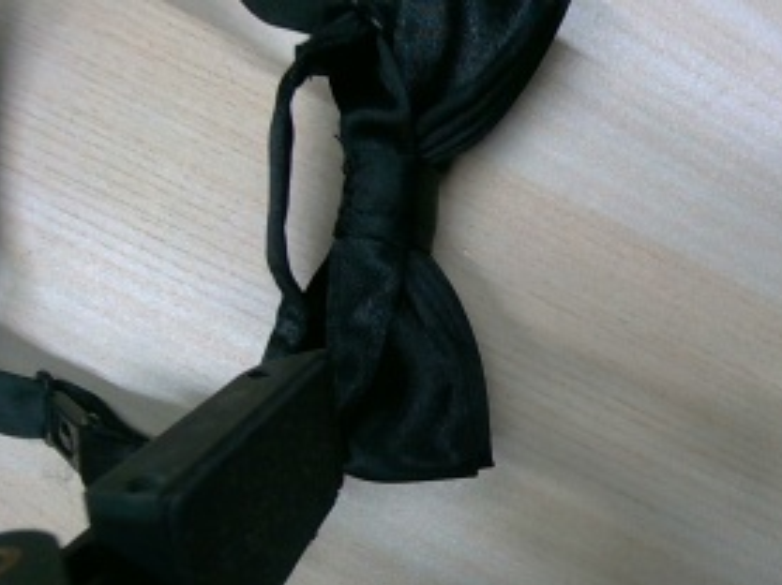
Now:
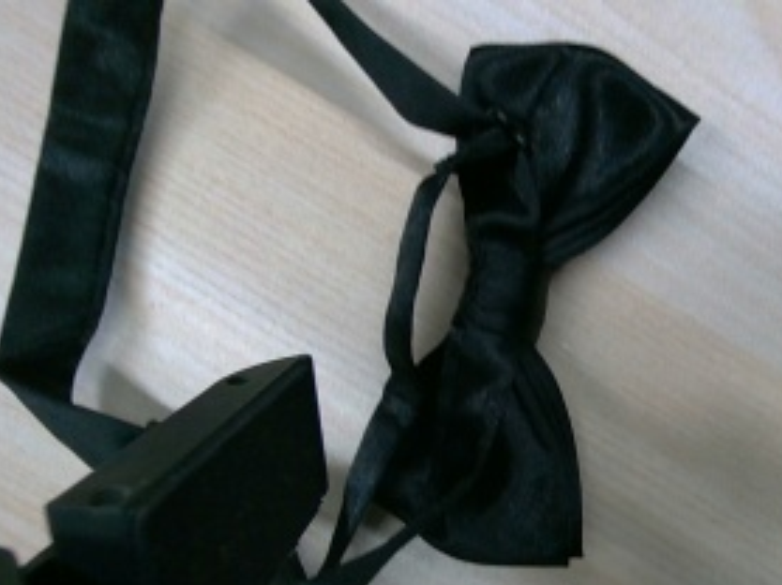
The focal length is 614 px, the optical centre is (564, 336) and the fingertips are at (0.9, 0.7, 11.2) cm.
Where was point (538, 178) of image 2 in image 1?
[405, 67]
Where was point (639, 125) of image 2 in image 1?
[518, 6]
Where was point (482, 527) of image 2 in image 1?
[383, 444]
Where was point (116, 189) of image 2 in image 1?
out of view
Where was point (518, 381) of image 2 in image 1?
[408, 287]
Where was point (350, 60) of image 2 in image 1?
out of view
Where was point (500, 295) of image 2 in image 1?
[377, 197]
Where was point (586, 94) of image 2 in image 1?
out of view
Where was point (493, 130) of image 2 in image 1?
[346, 16]
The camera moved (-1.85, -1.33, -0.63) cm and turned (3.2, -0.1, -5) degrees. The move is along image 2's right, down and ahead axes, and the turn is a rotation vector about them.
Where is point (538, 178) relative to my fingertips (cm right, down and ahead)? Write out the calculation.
Match in image 1: (405, 67)
Lens distortion: small
Corrected for the turn = (405, 67) rotated by (-3.2, 0.1, 5) degrees = (432, 95)
Shift in x = 432 − 538 = -106 px
Pixels from centre = 432 − 564 = -132 px
Depth = (focal length × move right − pixels from centre × move ahead) / shift = (614 × (-1.85) − (-132) × (-0.63)) / (-106) = (-1135.9 − 83.16) / (-106) = -1219.06 / (-106) = 11.5 cm
Right of the camera = (x − centre x) × depth / focal length = (538 − 564) × 11.5 / 614 = -0.5 cm
Down from the camera = (y − centre y) × depth / focal length = (178 − 336) × 11.5 / 614 = -3.0 cm
Offset = (right, down, depth) − fingertips = (-0.5, -3.0, 11.5) − (0.9, 0.7, 11.2) = (-1.4, -3.7, 0.3) cm
Is that point where the fingertips would close? no
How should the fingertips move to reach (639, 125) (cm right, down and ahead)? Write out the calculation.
Match in image 1: (518, 6)
Lens distortion: small
Corrected for the turn = (518, 6) rotated by (-3.2, 0.1, 5) degrees = (547, 46)
Shift in x = 547 − 639 = -92 px
Pixels from centre = 547 − 564 = -17 px
Depth = (focal length × move right − pixels from centre × move ahead) / shift = (614 × (-1.85) − (-17) × (-0.63)) / (-92) = (-1135.9 − 10.71) / (-92) = -1146.61 / (-92) = 12.5 cm
Right of the camera = (x − centre x) × depth / focal length = (639 − 564) × 12.5 / 614 = 1.5 cm
Down from the camera = (y − centre y) × depth / focal length = (125 − 336) × 12.5 / 614 = -4.3 cm
Offset = (right, down, depth) − fingertips = (1.5, -4.3, 12.5) − (0.9, 0.7, 11.2) = (0.6, -5.0, 1.3) cm
Is that point where the fingertips would close? no
